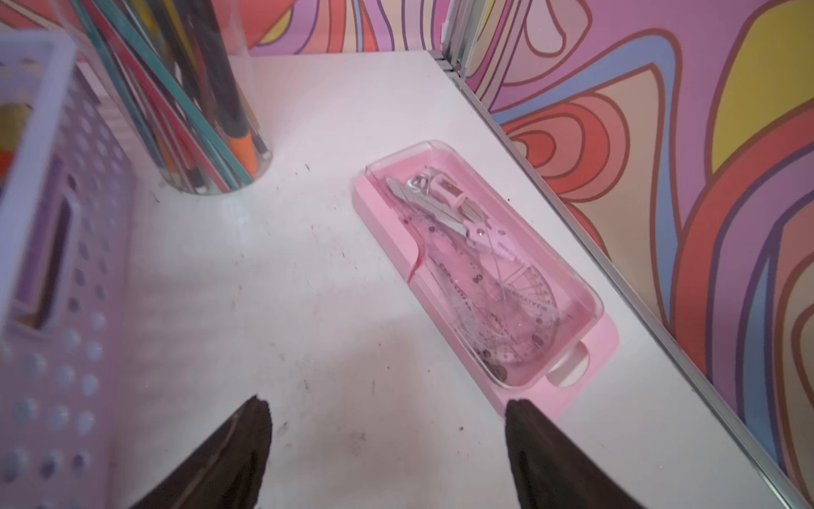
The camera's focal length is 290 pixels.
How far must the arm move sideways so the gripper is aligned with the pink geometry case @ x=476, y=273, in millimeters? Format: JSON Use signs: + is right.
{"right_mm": 56}
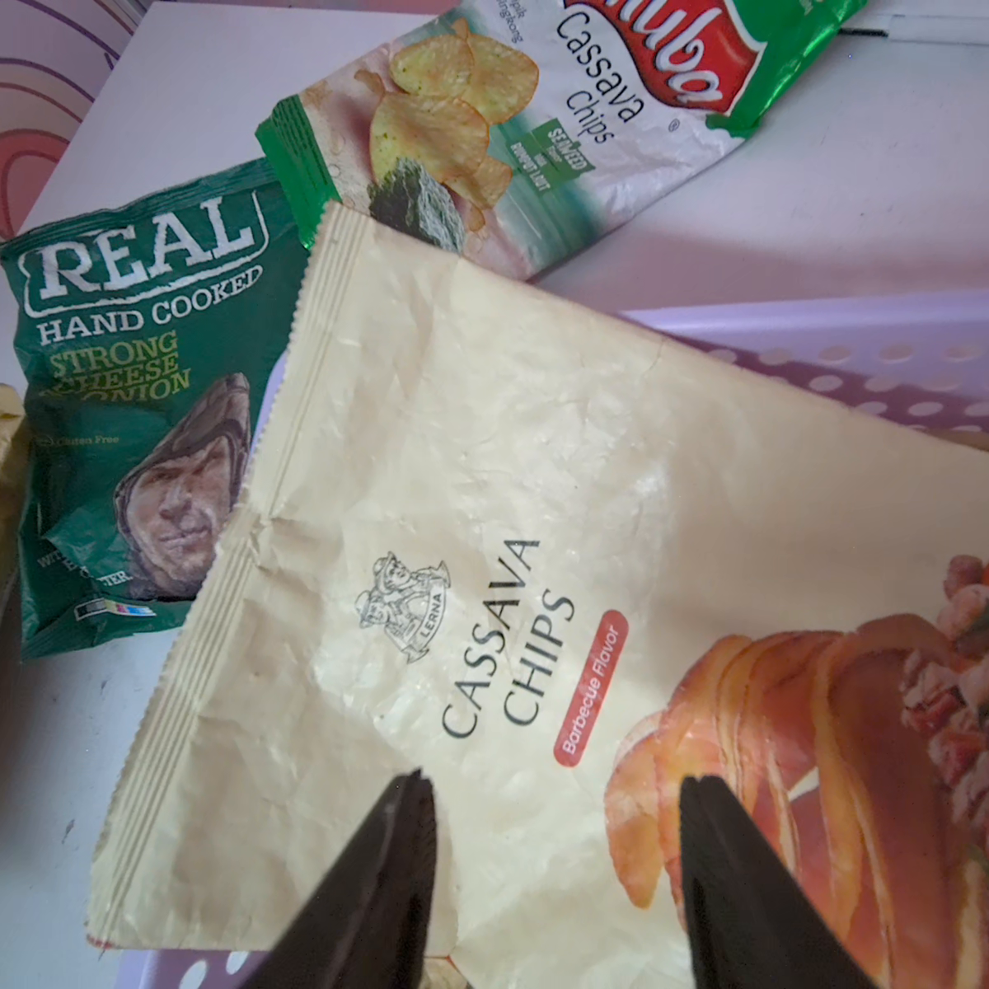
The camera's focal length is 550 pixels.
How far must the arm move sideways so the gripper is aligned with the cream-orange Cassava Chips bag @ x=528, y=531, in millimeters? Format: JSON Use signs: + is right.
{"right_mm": -13}
